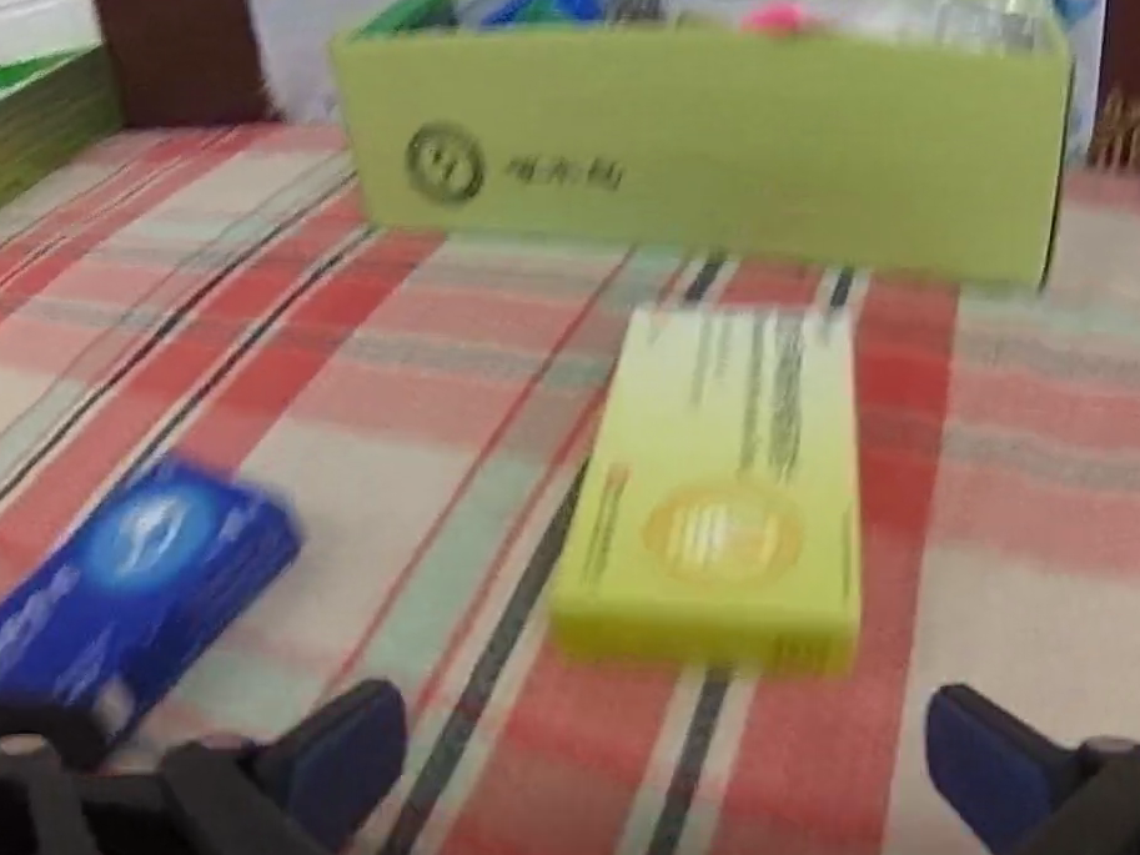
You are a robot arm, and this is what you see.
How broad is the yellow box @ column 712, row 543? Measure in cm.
Around 6.6 centimetres.
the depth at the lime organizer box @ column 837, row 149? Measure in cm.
Around 30.1 centimetres.
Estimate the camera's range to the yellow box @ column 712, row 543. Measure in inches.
Around 8.3 inches.
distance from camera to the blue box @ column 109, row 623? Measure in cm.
Around 20.1 centimetres.
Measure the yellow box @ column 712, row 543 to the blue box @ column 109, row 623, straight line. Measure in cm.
Around 15.2 centimetres.
